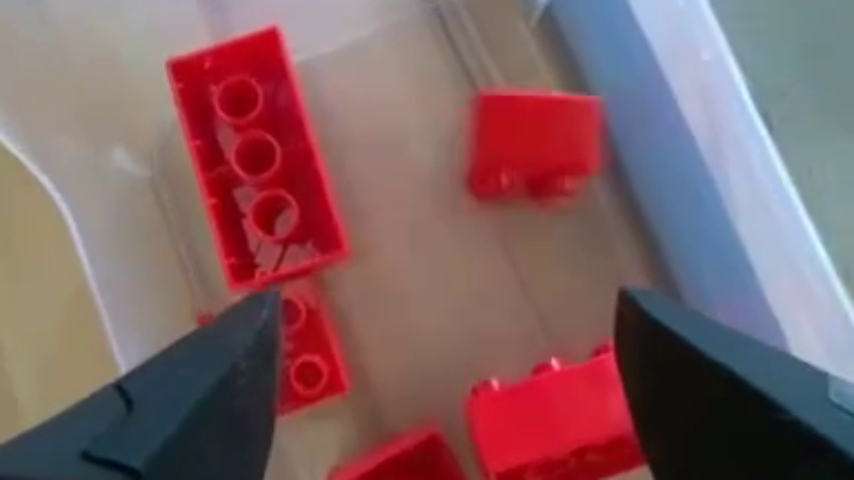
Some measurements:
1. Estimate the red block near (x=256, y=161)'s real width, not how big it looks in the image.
It's about 31 millimetres across.
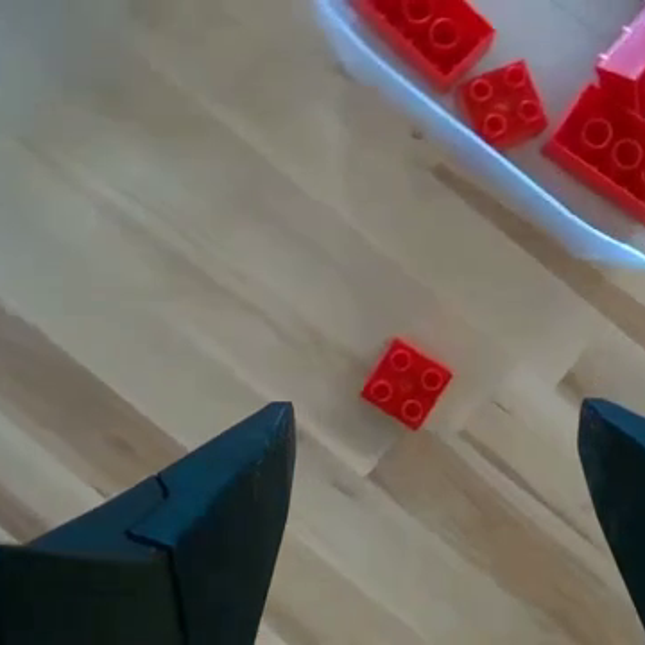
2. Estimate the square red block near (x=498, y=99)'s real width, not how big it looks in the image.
It's about 31 millimetres across.
